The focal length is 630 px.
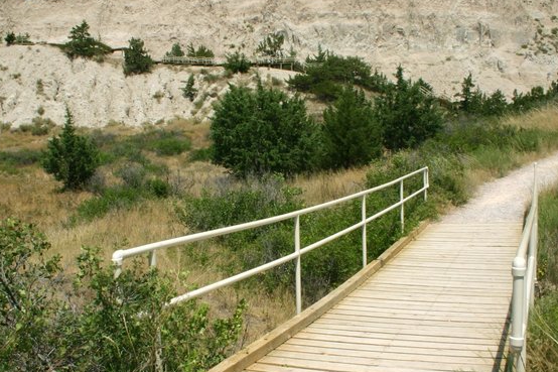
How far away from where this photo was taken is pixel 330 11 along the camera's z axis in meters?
78.8

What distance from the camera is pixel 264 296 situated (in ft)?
26.1

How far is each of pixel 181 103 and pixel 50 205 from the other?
3815cm

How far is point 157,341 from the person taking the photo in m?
3.63

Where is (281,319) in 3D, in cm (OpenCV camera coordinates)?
(3, 147, 692)

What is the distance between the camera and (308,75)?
183 ft

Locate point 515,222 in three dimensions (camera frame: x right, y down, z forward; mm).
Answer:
(4547, 704, 12275)

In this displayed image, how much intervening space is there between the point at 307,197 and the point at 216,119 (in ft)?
32.6

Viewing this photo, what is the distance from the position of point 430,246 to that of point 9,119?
168 ft

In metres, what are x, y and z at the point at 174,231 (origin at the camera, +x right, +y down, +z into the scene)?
(-1.92, 0.84, 11.53)

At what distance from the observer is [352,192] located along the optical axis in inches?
582

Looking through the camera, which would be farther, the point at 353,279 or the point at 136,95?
the point at 136,95

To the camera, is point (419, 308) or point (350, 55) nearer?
point (419, 308)

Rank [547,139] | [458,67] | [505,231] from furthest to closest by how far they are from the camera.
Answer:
[458,67] > [547,139] > [505,231]

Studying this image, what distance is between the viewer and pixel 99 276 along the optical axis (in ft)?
11.1

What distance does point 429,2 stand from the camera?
79586 mm

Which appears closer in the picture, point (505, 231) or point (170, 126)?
point (505, 231)

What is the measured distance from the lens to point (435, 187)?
14.9m

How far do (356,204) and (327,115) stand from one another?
13754 mm

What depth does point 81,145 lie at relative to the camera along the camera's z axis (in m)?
25.8

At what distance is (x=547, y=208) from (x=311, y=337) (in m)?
6.34

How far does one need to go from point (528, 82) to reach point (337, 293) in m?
67.5

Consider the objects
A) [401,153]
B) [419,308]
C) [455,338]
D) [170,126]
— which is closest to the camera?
[455,338]
